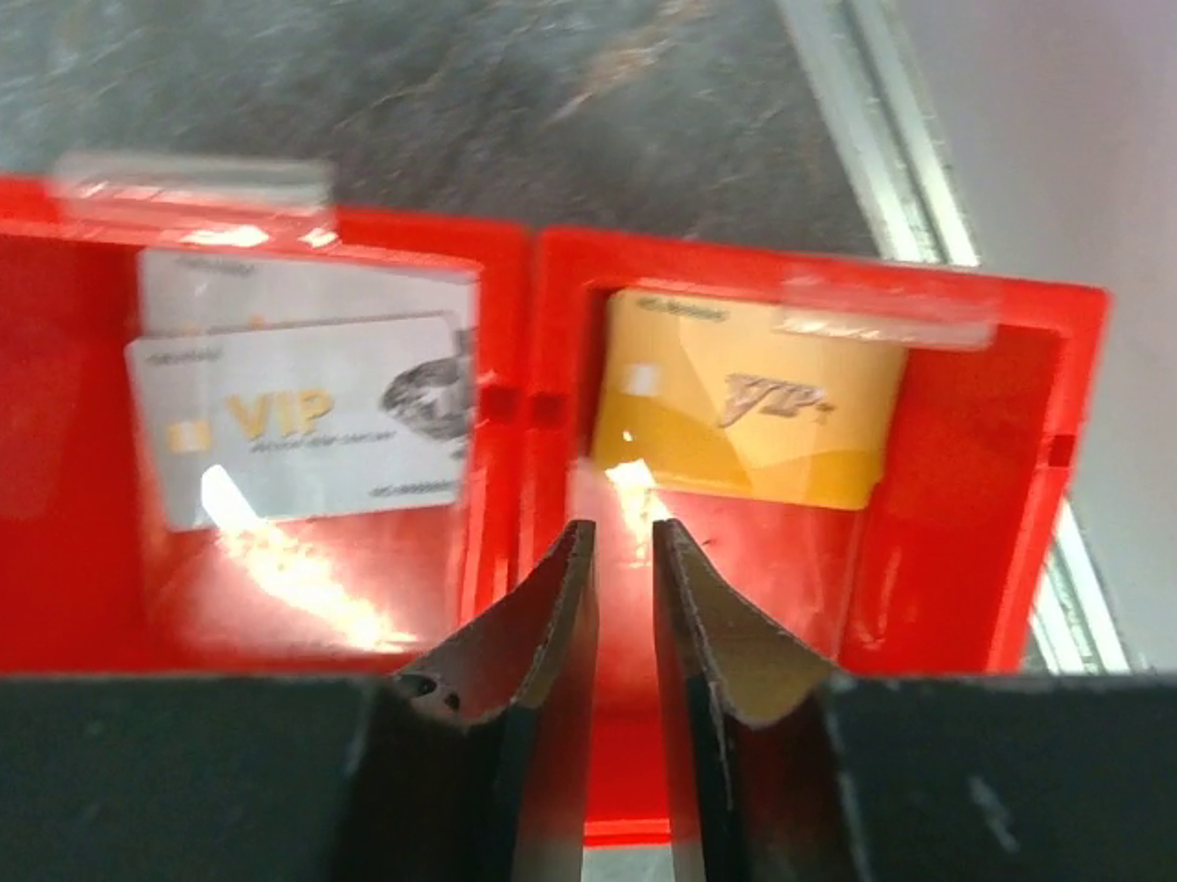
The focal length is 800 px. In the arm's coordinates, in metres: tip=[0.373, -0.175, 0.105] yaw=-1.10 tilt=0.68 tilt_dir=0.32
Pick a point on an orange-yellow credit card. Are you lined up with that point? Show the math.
Orange-yellow credit card: pixel (747, 405)
Spot straight below the gripper: (597, 444)
Error right in the picture ≈ 0.043 m
Error up in the picture ≈ 0.010 m
Picture right, in the arm's axes = (cos(yaw), sin(yaw)) = (cos(-1.10), sin(-1.10)) = (0.454, -0.891)
Picture up, in the arm's axes = (-sin(yaw), cos(yaw)) = (0.891, 0.454)
Move = error right × picture right + error up × picture up = 0.043 × (0.454, -0.891) + 0.010 × (0.891, 0.454) = (0.028, -0.034) m
Goal = tip + move = (0.373, -0.175) + (0.028, -0.034) = (0.401, -0.209) m
Length of the move = √(0.028² + (-0.034)²) = 0.044 m
Lined up (within 0.02 m)? 0.044 ≥ 0.02, so no
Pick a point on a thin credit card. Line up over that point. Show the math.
Thin credit card: pixel (308, 421)
Spot straight below the gripper: (597, 444)
Error right in the picture ≈ -0.080 m
Error up in the picture ≈ 0.008 m
Picture right, in the arm's axes = (cos(yaw), sin(yaw)) = (cos(-1.10), sin(-1.10)) = (0.454, -0.891)
Picture up, in the arm's axes = (-sin(yaw), cos(yaw)) = (0.891, 0.454)
Move = error right × picture right + error up × picture up = -0.080 × (0.454, -0.891) + 0.008 × (0.891, 0.454) = (-0.029, 0.075) m
Goal = tip + move = (0.373, -0.175) + (-0.029, 0.075) = (0.344, -0.100) m
Length of the move = √((-0.029)² + 0.075²) = 0.080 m
Lined up to begin with (within 0.02 m)? 0.080 ≥ 0.02, so no
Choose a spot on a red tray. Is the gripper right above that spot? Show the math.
Red tray: pixel (898, 579)
Spot straight below the gripper: (597, 444)
Error right in the picture ≈ 0.086 m
Error up in the picture ≈ -0.040 m
Picture right, in the arm's axes = (cos(yaw), sin(yaw)) = (cos(-1.10), sin(-1.10)) = (0.454, -0.891)
Picture up, in the arm's axes = (-sin(yaw), cos(yaw)) = (0.891, 0.454)
Move = error right × picture right + error up × picture up = 0.086 × (0.454, -0.891) + (-0.040) × (0.891, 0.454) = (0.003, -0.095) m
Goal = tip + move = (0.373, -0.175) + (0.003, -0.095) = (0.376, -0.270) m
Length of the move = √(0.003² + (-0.095)²) = 0.095 m
Lined up (within 0.02 m)? 0.095 ≥ 0.02, so no
